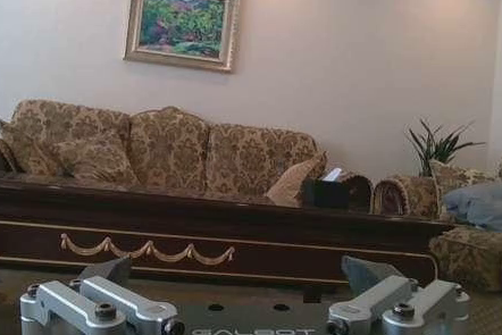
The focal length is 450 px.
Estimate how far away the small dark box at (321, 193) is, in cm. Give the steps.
Real size ~ 15.1 cm
Edge pixels: (303, 192), (349, 196)
Apparent size = sqrt((349 - 303)**2 + (196 - 192)**2) = 46 px
Distance = focal length * real size / apparent size = 450 * 15.1 / 46 = 147.7 cm
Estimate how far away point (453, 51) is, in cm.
367.0
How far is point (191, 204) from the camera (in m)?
1.178
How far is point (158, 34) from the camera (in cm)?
332.1
